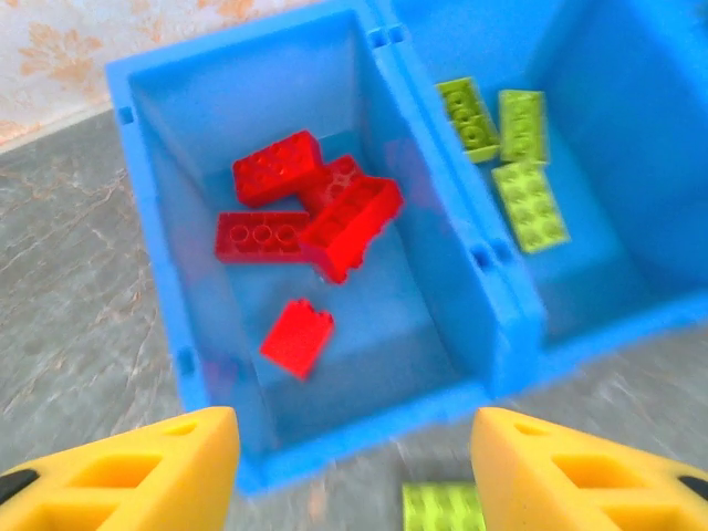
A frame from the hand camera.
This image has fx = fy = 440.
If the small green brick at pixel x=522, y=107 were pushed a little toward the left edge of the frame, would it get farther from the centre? no
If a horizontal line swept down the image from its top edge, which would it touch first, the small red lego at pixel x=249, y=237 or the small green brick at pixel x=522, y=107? the small green brick
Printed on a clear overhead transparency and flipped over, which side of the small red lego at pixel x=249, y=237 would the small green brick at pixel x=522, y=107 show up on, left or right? left
